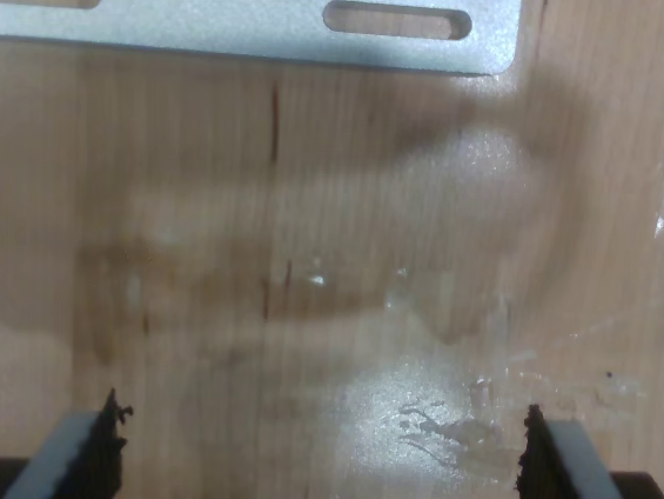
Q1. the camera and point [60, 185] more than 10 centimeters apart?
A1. Yes.

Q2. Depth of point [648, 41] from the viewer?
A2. 16.5 centimeters.

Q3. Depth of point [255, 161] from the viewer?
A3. 16.3 centimeters.

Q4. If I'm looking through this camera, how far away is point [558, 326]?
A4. 17.8 centimeters.

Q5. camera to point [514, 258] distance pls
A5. 17.3 centimeters.

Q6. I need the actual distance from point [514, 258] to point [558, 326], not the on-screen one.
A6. 2.1 centimeters.

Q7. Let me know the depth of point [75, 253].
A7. 16.4 centimeters.

